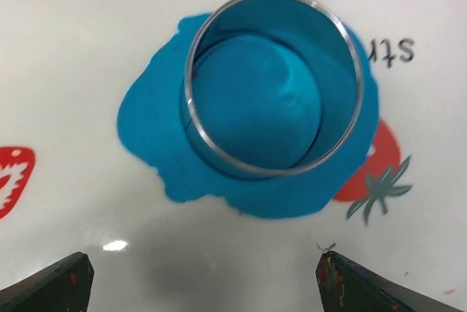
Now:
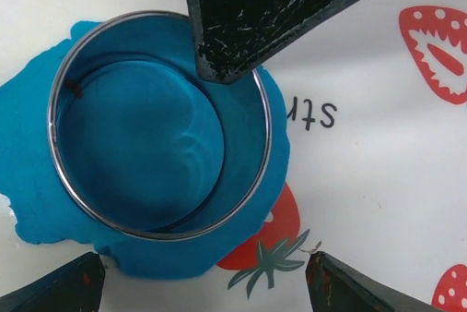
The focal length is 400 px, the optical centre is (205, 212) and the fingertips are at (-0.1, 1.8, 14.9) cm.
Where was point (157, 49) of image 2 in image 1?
[253, 23]
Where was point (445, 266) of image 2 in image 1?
out of view
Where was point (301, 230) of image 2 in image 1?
[402, 157]
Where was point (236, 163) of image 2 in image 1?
[332, 110]
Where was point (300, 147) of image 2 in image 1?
[386, 83]
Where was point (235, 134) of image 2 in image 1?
[327, 83]
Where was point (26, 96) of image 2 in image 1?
[155, 85]
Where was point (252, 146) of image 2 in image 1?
[344, 90]
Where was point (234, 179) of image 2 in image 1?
[332, 121]
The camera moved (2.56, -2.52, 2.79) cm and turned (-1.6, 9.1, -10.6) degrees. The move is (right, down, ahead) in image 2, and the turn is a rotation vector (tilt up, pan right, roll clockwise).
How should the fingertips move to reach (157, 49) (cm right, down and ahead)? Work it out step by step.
In image 1: (253, 23)
Lens distortion: small
Corrected for the turn = (253, 23) rotated by (1.6, -9.1, 10.6) degrees = (225, 18)
Disparity in x = 225 - 157 = 68 px
Pixels from centre = 225 - 205 = 20 px
Depth = (focal length * move right - pixels from centre * move ahead) / disparity = (400 * 2.56 - 20 * 2.79) / 68 = (1024 - 55.8) / 68 = 968.2 / 68 = 14.2 cm
Right of the camera = (x - centre x) * depth / focal length = (157 - 205) * 14.2 / 400 = -1.7 cm
Down from the camera = (y - centre y) * depth / focal length = (49 - 212) * 14.2 / 400 = -5.8 cm
From the fingertips = (right, down, depth) - fingertips = (-1.7, -5.8, 14.2) - (-0.1, 1.8, 14.9) = (-1.6, -7.6, -0.7) cm
Between the fingers? no
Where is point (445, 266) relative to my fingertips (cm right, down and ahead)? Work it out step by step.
In image 1: out of view, so can't triangulate
Estimated depth: about 20.6 cm
Right of the camera = (x - centre x) * depth / focal length = (445 - 205) * 20.6 / 400 = 12.4 cm
Down from the camera = (y - centre y) * depth / focal length = (266 - 212) * 20.6 / 400 = 2.8 cm
From the fingertips = (right, down, depth) - fingertips = (12.4, 2.8, 20.6) - (-0.1, 1.8, 14.9) = (12.5, 1.0, 5.7) cm
Between the fingers? no
